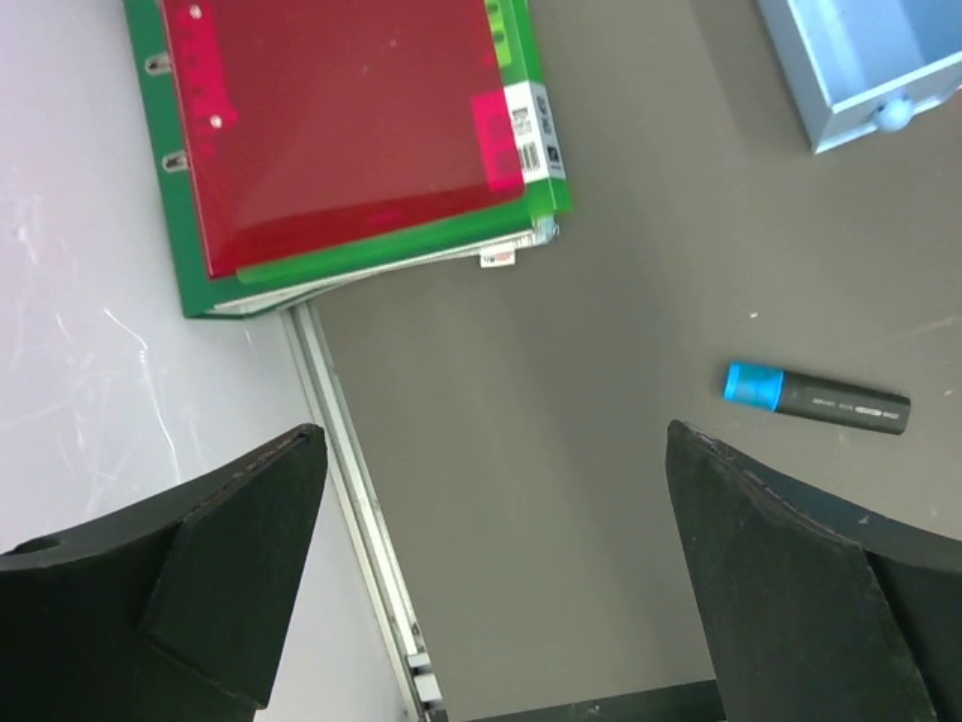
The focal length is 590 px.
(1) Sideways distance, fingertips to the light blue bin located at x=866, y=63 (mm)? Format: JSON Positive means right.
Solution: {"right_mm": 231}
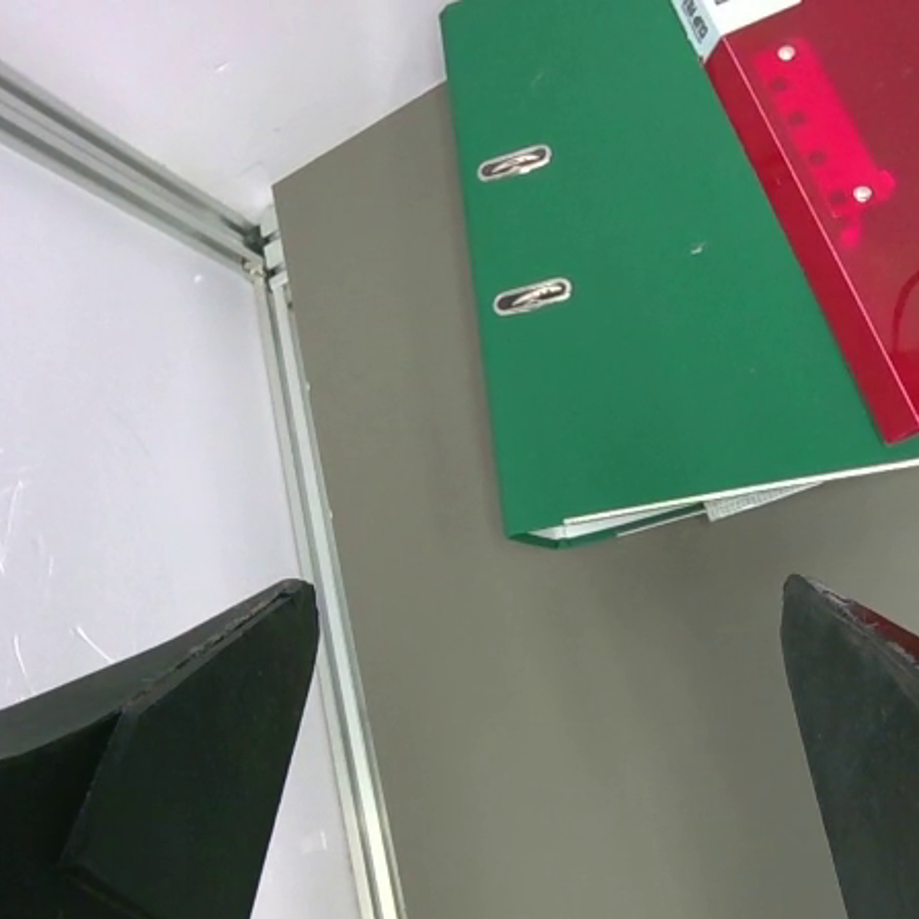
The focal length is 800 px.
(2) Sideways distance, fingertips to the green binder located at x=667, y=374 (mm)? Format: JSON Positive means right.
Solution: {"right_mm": 57}
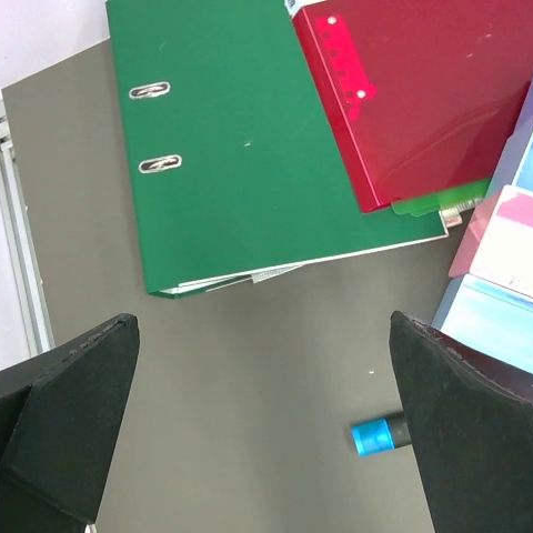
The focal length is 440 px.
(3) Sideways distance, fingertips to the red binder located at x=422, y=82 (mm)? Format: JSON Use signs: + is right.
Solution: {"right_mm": 153}
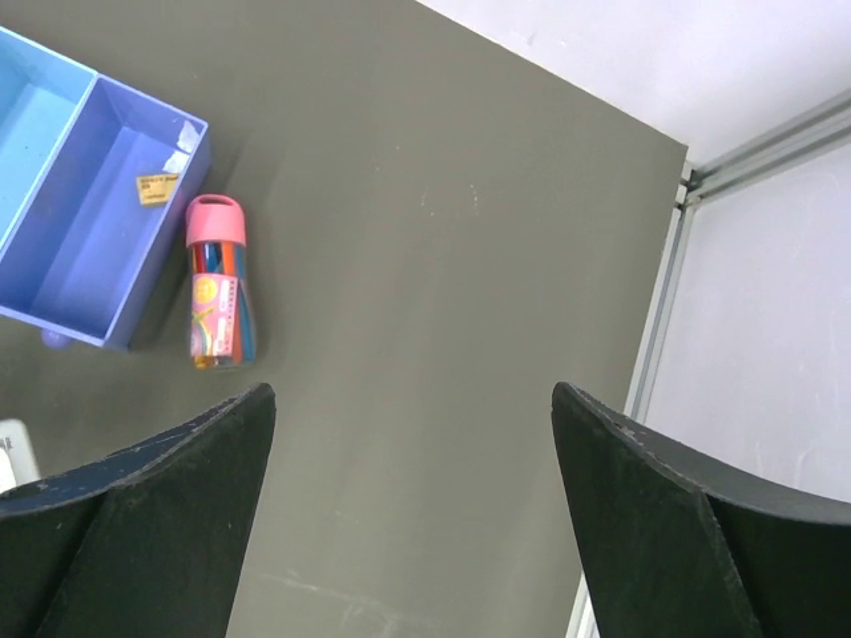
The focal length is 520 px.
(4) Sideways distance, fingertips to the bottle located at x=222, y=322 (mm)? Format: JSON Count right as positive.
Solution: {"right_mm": -141}
